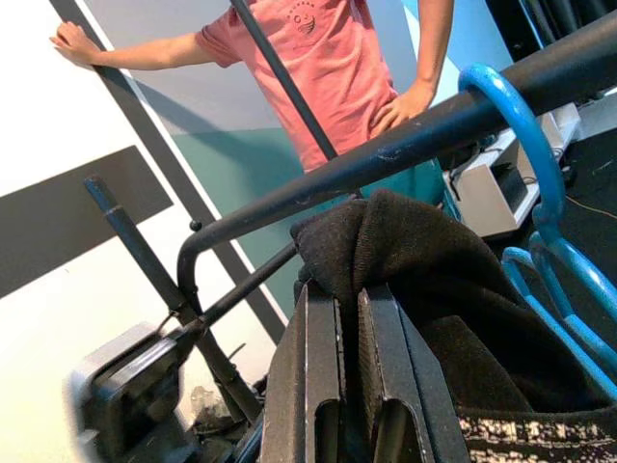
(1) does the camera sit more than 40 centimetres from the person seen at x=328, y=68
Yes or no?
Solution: Yes
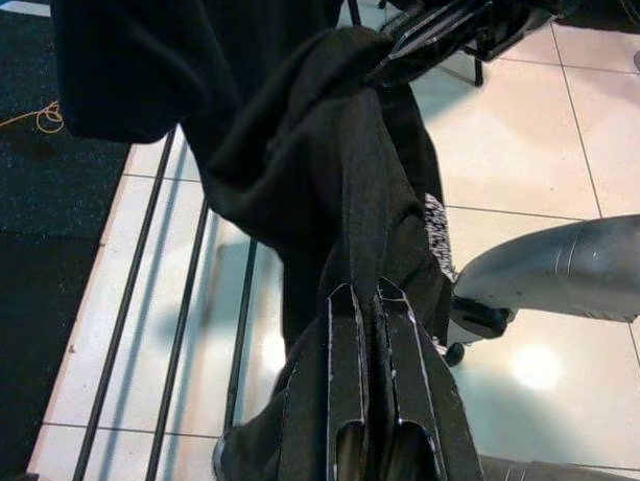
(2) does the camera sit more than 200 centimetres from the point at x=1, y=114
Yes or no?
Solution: No
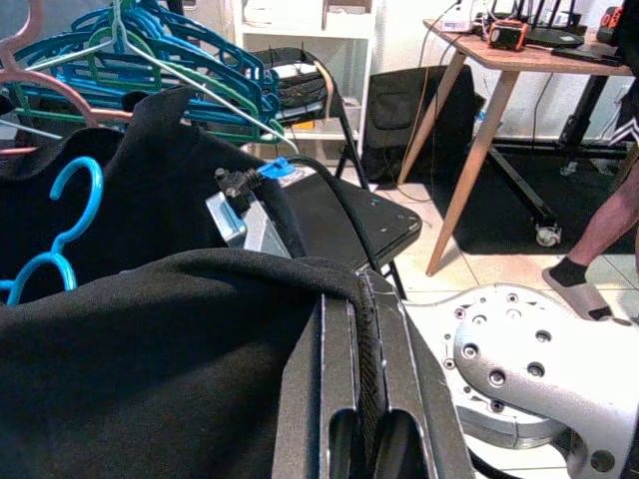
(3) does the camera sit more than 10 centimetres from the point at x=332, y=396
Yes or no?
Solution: No
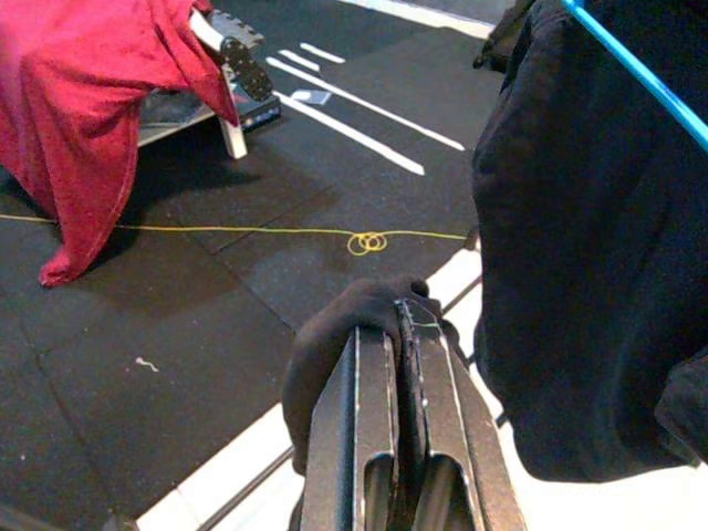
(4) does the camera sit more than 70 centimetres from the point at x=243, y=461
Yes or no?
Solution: Yes
